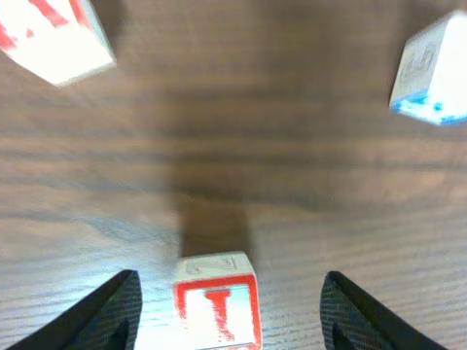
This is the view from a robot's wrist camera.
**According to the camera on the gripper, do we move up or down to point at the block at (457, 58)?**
In the camera picture, the vertical way to aim at the block at (457, 58) is up.

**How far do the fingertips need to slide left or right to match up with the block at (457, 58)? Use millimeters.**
The TCP must translate sideways to align with the block at (457, 58), by 88 millimetres right.

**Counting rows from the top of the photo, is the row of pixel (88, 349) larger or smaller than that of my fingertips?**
The row number is larger for pixel (88, 349).

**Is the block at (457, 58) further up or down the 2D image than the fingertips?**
The block at (457, 58) is further up in the 2D image.

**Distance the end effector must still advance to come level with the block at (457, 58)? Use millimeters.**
Ignoring sideways offset, the block at (457, 58) is ahead of the fingertips along the gripper's axis by 56 millimetres.

